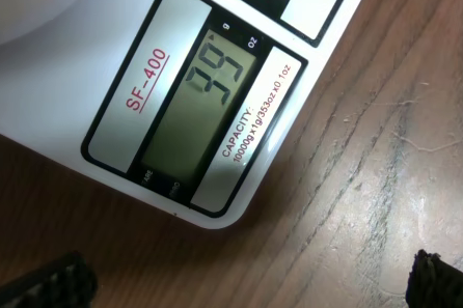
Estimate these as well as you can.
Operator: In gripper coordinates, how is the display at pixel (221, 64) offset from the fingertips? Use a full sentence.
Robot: In gripper coordinates, the offset from the fingertips to the display at pixel (221, 64) is 1.1 centimetres left, 4.9 centimetres up and 5.1 centimetres forward.
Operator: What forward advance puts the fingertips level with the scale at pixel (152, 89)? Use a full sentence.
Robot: In the gripper's forward direction, the gap from the tips to the scale at pixel (152, 89) measures 4.3 centimetres.
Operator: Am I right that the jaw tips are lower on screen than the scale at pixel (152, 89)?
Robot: Yes.
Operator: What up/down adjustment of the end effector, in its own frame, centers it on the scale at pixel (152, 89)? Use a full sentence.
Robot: To line the gripper up with the scale at pixel (152, 89) in its own frame, it must move 4.2 centimetres up.
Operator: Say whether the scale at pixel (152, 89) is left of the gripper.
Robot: yes
